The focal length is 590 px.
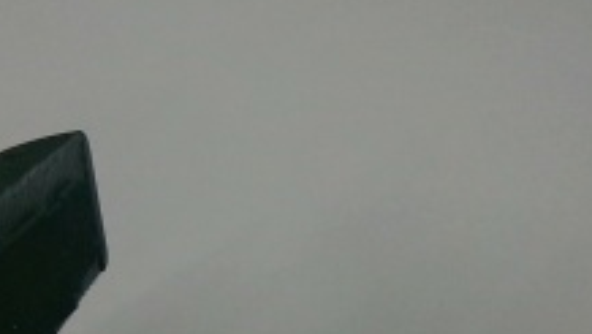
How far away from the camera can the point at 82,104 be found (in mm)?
230

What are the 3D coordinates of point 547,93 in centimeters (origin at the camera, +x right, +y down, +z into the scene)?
(10.0, -2.9, 22.8)

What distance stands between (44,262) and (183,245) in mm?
101

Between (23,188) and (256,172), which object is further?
(256,172)

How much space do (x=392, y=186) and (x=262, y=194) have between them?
0.138ft

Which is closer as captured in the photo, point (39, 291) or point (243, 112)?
point (39, 291)

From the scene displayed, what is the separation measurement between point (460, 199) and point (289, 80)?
90 millimetres

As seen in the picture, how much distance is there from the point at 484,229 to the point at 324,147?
0.204 feet

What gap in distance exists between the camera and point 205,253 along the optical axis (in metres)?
0.172

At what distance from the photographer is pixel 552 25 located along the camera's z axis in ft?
0.887

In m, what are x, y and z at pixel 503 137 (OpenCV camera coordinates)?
(0.076, -0.011, 0.208)

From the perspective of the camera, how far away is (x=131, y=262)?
6.71 inches

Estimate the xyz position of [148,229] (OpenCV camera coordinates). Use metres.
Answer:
(-0.044, 0.019, 0.180)

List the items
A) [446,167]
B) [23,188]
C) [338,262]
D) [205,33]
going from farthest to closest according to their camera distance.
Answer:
[205,33]
[446,167]
[338,262]
[23,188]

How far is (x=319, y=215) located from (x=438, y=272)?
0.134ft

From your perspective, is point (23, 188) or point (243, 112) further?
point (243, 112)

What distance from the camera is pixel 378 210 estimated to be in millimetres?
183

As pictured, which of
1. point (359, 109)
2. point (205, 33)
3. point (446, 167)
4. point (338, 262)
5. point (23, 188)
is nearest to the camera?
point (23, 188)

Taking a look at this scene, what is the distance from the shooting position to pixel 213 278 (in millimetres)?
165

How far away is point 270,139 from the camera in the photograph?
8.30 inches

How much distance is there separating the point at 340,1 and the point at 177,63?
0.301 ft

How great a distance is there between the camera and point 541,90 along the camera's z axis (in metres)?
0.229

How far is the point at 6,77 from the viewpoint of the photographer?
0.245 m
